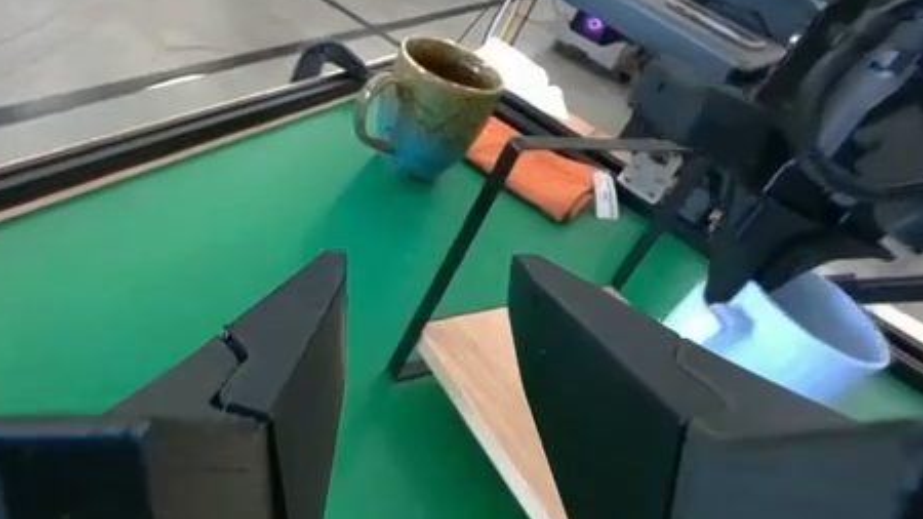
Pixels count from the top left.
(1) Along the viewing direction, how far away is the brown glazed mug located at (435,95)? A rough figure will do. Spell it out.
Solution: five hundred sixty-seven millimetres
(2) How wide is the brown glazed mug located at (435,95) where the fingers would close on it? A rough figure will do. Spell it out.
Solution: ninety-nine millimetres
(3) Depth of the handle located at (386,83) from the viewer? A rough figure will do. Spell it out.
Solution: five hundred eighty-five millimetres
